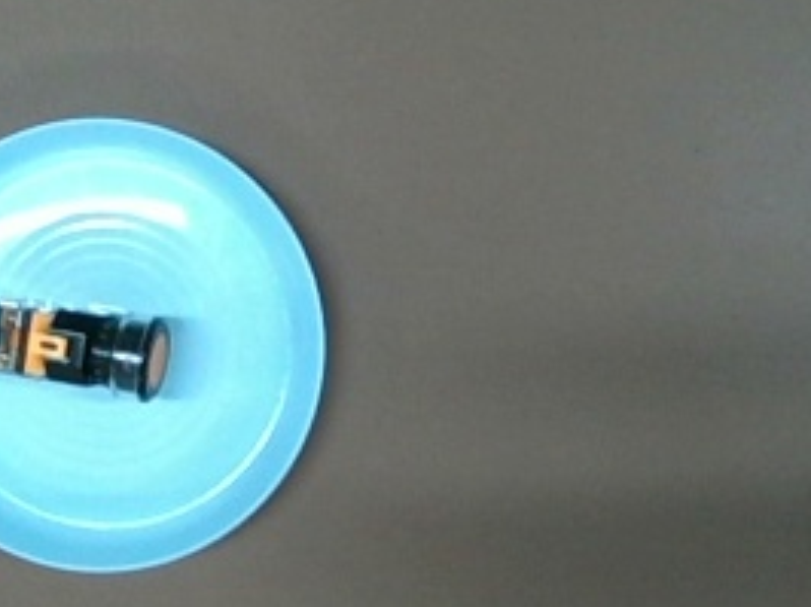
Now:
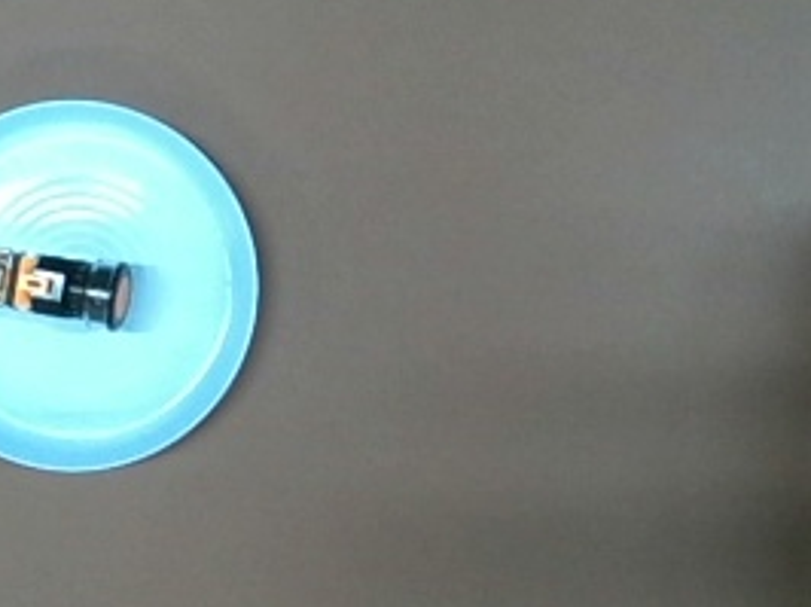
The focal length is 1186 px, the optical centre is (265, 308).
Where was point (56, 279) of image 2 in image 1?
[75, 339]
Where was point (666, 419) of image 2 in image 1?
out of view
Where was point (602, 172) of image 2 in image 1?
[751, 194]
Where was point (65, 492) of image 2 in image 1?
[92, 592]
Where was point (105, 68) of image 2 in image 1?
[133, 77]
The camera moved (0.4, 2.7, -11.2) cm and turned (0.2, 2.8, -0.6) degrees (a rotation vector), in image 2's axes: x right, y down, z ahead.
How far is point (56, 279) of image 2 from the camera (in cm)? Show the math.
In image 1: (75, 339)
Lens distortion: small
With the camera's turn undone = (75, 339) rotated by (-0.2, -2.8, 0.6) degrees = (15, 341)
Parallax in y = 341 - 279 = 62 px
Pixels from centre = 341 - 308 = 33 px
Depth = (focal length * move down - pixels from centre * move ahead) / parallax = (1186 * 2.7 - 33 * (-11.2)) / 62 = (3202.2 - (-369.6)) / 62 = 3571.8 / 62 = 57.6 cm
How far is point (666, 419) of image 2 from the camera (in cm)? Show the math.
In image 1: out of view, so can't triangulate
Depth: about 60.6 cm
